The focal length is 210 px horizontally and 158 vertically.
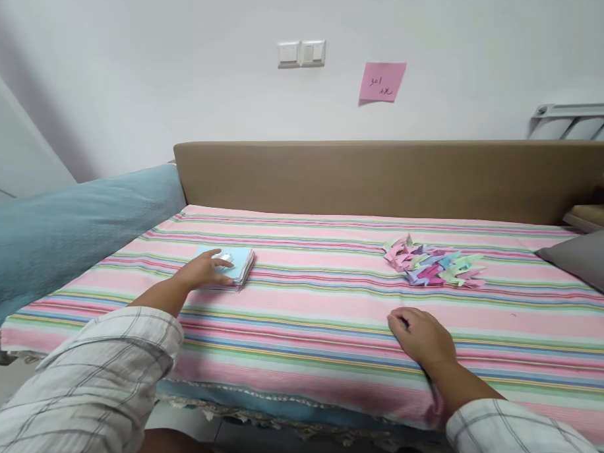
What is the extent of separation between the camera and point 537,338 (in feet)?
1.339

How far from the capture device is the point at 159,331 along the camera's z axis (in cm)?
24.8

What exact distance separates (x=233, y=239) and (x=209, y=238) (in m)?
0.084

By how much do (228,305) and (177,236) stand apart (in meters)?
0.422

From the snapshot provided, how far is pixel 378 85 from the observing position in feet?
2.546

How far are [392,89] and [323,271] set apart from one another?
892mm

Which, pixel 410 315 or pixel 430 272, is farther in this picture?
pixel 430 272

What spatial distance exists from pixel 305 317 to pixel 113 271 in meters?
0.506

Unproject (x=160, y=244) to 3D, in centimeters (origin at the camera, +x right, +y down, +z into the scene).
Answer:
(-44.8, 7.7, 64.2)

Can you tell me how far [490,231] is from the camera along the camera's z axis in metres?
0.764

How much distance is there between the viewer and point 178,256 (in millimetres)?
589

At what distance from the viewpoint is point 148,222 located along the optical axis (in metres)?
0.723

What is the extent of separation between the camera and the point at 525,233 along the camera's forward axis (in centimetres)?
77.1

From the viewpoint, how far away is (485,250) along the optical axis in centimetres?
64.4

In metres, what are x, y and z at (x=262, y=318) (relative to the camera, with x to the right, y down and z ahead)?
(-0.077, 0.233, 0.405)

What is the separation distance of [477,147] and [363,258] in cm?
72.2

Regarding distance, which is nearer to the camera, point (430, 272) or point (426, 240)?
point (430, 272)

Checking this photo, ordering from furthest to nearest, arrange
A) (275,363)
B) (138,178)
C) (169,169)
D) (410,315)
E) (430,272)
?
(169,169) → (138,178) → (430,272) → (410,315) → (275,363)

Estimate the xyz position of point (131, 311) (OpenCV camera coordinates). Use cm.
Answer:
(-21.3, 13.9, 25.2)

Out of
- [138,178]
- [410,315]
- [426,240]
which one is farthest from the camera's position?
[138,178]

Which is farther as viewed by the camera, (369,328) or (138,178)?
(138,178)

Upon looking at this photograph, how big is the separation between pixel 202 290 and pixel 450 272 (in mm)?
570

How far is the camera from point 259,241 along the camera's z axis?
68.9 centimetres
